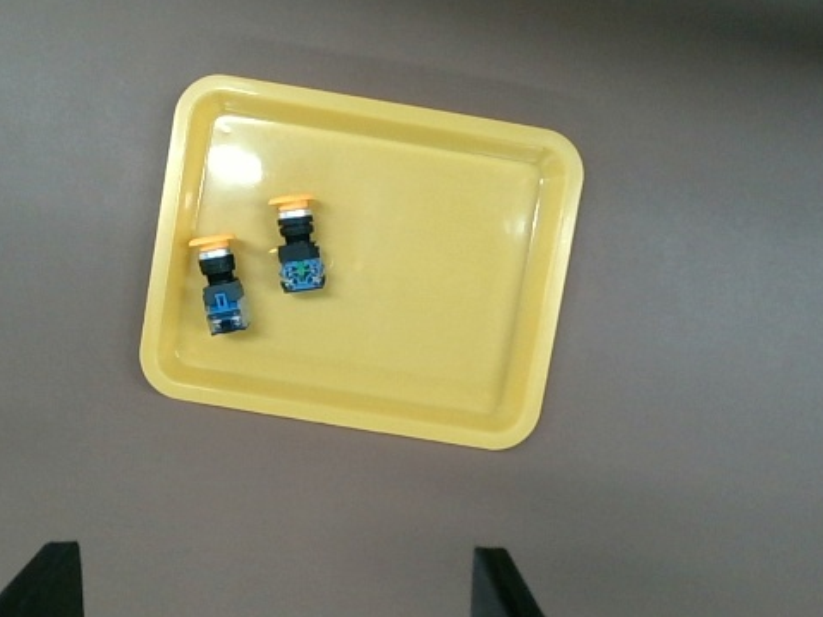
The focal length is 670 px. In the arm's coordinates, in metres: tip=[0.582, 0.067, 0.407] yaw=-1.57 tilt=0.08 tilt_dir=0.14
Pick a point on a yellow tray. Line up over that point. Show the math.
Yellow tray: at (444, 212)
Where the gripper would land: (316, 371)
Gap right in the image ≈ 0.109 m
Gap up in the image ≈ 0.135 m
Image right, in the arm's axes = (cos(yaw), sin(yaw)) = (cos(-1.57), sin(-1.57)) = (0.001, -1.000)
Image up, in the arm's axes = (-sin(yaw), cos(yaw)) = (1.000, 0.001)
Move = gap right × image right + gap up × image up = 0.109 × (0.001, -1.000) + 0.135 × (1.000, 0.001) = (0.135, -0.109) m
Goal = tip + move = (0.582, 0.067) + (0.135, -0.109) = (0.717, -0.042) m
Distance to move = √(0.135² + (-0.109)²) = 0.174 m
Already lined up (within 0.02 m)? 0.174 ≥ 0.02, so no
